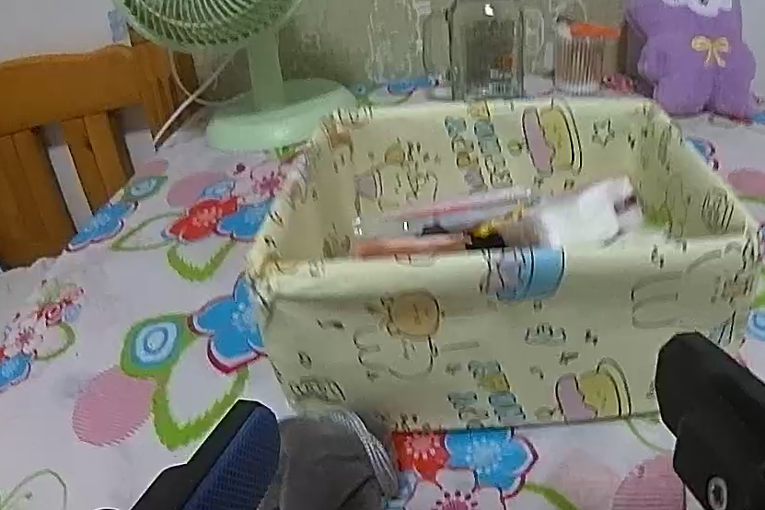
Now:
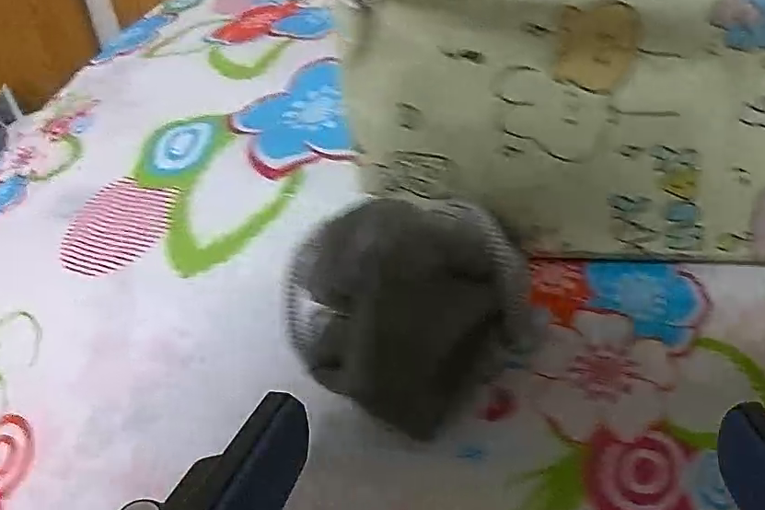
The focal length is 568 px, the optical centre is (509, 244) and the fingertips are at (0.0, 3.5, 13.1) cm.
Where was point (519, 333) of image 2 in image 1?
[393, 490]
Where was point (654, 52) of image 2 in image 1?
[451, 312]
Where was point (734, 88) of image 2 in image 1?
[515, 323]
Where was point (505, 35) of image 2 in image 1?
[354, 312]
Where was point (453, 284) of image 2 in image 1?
[339, 464]
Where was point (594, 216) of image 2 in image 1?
[441, 407]
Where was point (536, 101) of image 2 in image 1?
[381, 347]
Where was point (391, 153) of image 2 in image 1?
[298, 379]
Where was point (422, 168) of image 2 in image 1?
[319, 387]
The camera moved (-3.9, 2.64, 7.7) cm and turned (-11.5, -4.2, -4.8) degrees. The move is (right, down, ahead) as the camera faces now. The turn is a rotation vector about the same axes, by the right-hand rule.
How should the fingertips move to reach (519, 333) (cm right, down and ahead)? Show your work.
In image 1: (393, 490)
Lens distortion: too large to triangulate
Depth by eye ≈ 14.1 cm
Right of the camera = (x - centre x) × depth / focal length = (519 - 509) × 14.1 / 568 = 0.2 cm
Down from the camera = (y - centre y) × depth / focal length = (333 - 244) × 14.1 / 568 = 2.2 cm
From the fingertips = (right, down, depth) - fingertips = (0.2, 2.2, 14.1) - (0.0, 3.5, 13.1) = (0.2, -1.3, 1.0) cm
Between the fingers? maybe
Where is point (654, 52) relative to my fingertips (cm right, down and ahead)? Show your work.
In image 1: (451, 312)
Lens distortion: noticeable, but triangulation still works here
With the camera's turn undone = (451, 312) rotated by (11.5, 4.2, 4.8) degrees = (492, 194)
Disparity in x = 492 - 654 = -162 px
Pixels from centre = 492 - 509 = -17 px
Depth = (focal length × move right - pixels from centre × move ahead) / disparity = (568 × (-3.9) - (-17) × 7.7) / (-162) = (-2215.2 - (-130.9)) / (-162) = -2084.3 / (-162) = 12.9 cm
Right of the camera ≈ 3.5 cm
Down from the camera ≈ -4.7 cm
From the fingertips = (right, down, depth) - fingertips = (3.5, -4.7, 12.9) - (0.0, 3.5, 13.1) = (3.5, -8.2, -0.2) cm
Between the fingers? no
